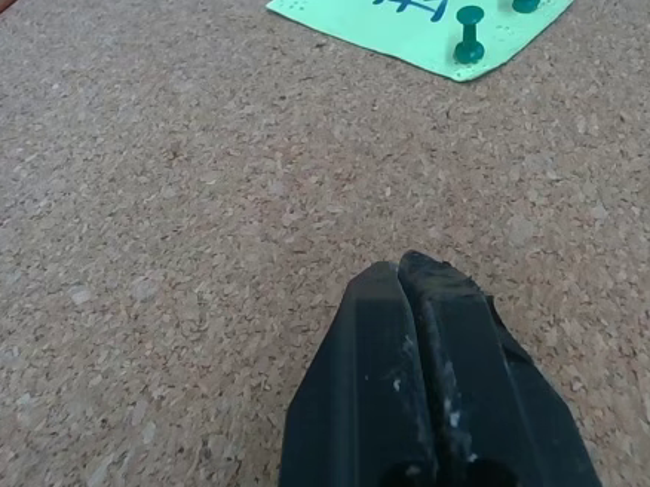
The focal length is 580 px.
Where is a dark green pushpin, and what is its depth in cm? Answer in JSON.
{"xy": [469, 51], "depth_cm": 14.9}
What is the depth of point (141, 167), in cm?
13.7
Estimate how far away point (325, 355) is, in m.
0.078
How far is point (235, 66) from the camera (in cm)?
16.1
